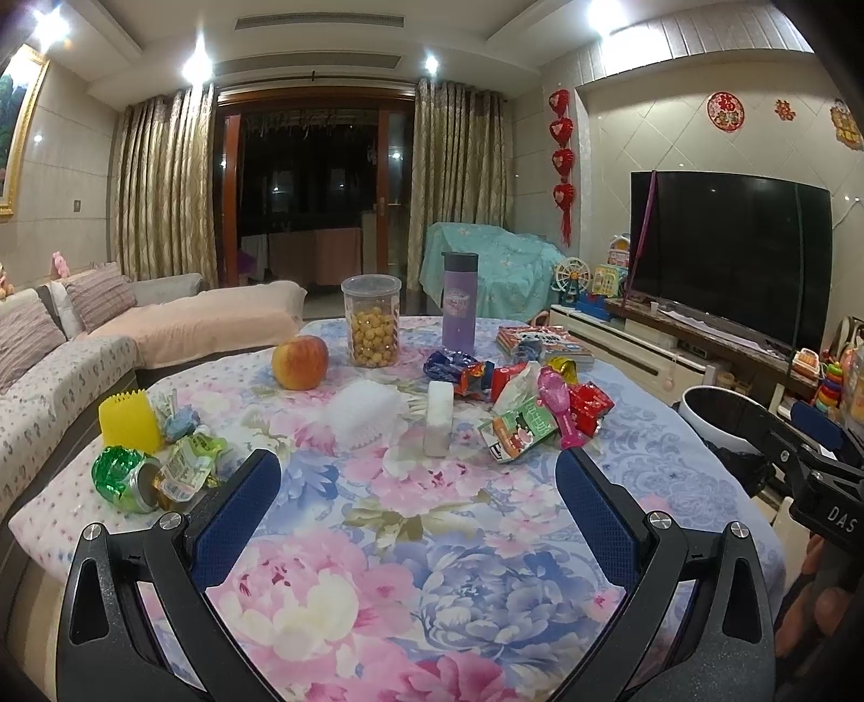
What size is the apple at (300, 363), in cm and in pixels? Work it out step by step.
True span: about 8.2 cm
Edge pixels: (300, 335), (300, 390)
Apparent span = 390 - 335 = 55 px
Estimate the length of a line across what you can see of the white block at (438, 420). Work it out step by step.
True span: about 8.5 cm
Edge pixels: (436, 457), (442, 381)
Apparent span = sqrt((442 - 436)^2 + (457 - 381)^2) = 76 px
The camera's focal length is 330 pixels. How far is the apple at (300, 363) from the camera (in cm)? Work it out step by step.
Distance = focal length * true span / apparent span = 330 * 8.2 / 55 = 49.2 cm
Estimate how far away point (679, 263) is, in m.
1.203
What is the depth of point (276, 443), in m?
0.348
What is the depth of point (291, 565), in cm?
20.1
